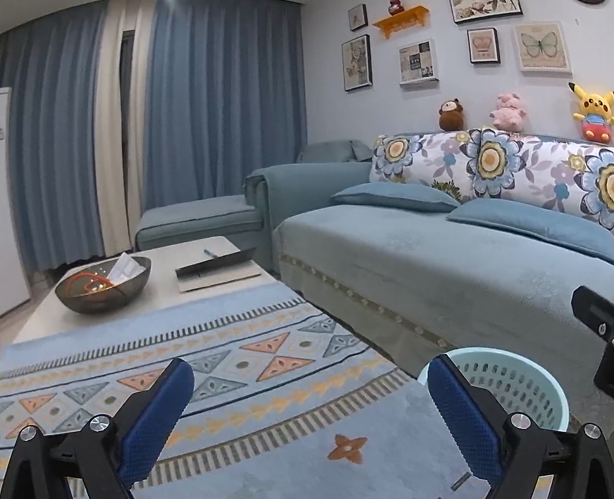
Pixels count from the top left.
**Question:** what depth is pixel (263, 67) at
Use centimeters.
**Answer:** 240.7 cm

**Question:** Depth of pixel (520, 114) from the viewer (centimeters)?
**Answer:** 100.8 cm

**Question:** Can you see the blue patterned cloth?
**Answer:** yep

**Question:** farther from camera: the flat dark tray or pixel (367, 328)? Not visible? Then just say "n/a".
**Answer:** pixel (367, 328)

